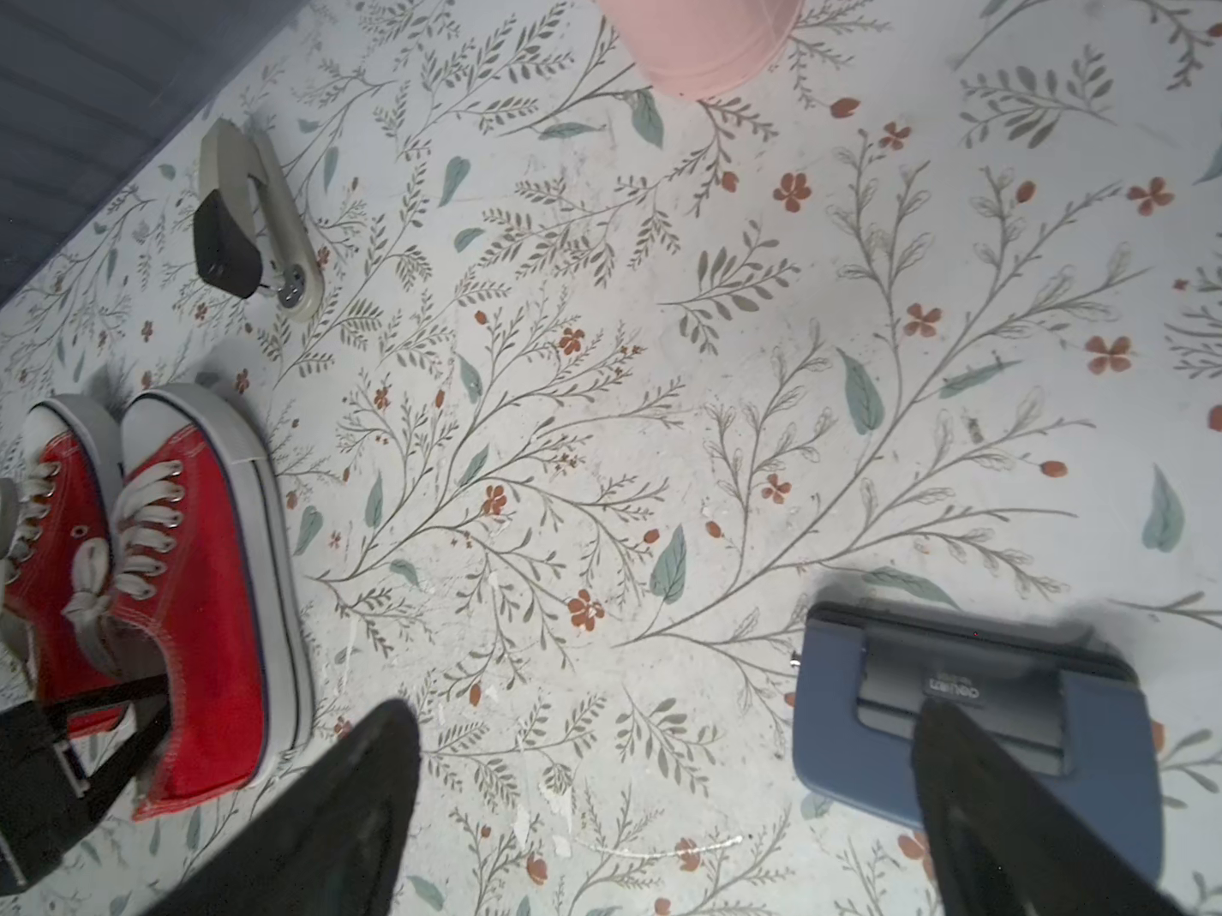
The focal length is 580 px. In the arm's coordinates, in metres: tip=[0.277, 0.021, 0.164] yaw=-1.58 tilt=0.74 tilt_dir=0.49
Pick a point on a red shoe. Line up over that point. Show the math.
Red shoe: pixel (203, 582)
Going straight down, the gripper lands at: (822, 610)
Gap right in the picture: about -0.346 m
Gap up in the picture: about -0.004 m
Picture right, in the arm's axes = (cos(yaw), sin(yaw)) = (cos(-1.58), sin(-1.58)) = (-0.009, -1.000)
Picture up, in the arm's axes = (-sin(yaw), cos(yaw)) = (1.000, -0.009)
Move = gap right * picture right + gap up * picture up = -0.346 * (-0.009, -1.000) + (-0.004) * (1.000, -0.009) = (-0.001, 0.346) m
Goal = tip + move = (0.277, 0.021) + (-0.001, 0.346) = (0.276, 0.367) m
Distance to move = sqrt((-0.001)^2 + 0.346^2) = 0.346 m
Lined up before moving (within 0.02 m)? 0.346 >= 0.02, so no
